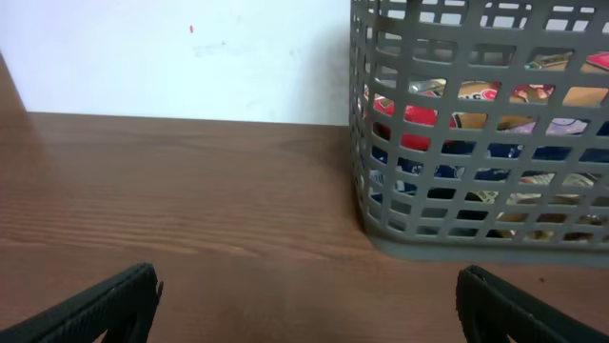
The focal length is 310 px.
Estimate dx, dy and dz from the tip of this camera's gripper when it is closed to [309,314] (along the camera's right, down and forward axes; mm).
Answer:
(4, 90, 171)

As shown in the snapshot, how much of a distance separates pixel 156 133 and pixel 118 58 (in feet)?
0.52

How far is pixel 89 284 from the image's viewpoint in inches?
11.05

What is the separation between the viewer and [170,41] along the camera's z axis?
0.54 metres

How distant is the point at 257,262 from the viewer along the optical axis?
1.030 ft

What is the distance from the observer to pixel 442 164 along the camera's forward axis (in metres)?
0.25

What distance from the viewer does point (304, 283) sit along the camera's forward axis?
0.29 m

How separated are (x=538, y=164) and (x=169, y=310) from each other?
0.32 metres

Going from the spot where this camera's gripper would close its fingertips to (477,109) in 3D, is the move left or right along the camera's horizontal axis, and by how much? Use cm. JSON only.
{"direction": "right", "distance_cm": 12.1}

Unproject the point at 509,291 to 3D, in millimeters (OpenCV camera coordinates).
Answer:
(49, 29, 74)

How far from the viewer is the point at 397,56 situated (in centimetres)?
21.0

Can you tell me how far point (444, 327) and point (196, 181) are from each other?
344 mm

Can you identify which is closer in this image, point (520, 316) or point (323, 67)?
point (520, 316)

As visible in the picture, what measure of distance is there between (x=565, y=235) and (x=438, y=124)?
200mm

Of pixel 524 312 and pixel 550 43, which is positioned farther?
pixel 550 43

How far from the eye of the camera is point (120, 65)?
57.0 cm

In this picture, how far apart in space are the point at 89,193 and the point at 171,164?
0.11 m

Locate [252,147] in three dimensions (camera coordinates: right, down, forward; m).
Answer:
(-0.092, -0.043, 0.531)

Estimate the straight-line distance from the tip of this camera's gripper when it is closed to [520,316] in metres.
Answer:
0.06

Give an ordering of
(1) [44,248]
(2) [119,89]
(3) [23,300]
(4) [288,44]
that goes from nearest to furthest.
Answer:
(3) [23,300] < (1) [44,248] < (4) [288,44] < (2) [119,89]

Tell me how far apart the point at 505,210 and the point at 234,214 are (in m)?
0.28

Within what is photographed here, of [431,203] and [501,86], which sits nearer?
[501,86]

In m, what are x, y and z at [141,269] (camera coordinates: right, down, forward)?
(-0.048, 0.028, 0.089)

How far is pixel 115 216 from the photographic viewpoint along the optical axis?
36.2cm

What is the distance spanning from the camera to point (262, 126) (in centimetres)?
60.9

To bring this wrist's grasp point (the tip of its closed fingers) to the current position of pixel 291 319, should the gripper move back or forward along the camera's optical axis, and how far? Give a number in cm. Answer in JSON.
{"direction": "forward", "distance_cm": 16.6}

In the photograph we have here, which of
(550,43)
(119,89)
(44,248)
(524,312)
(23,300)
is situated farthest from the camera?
(119,89)
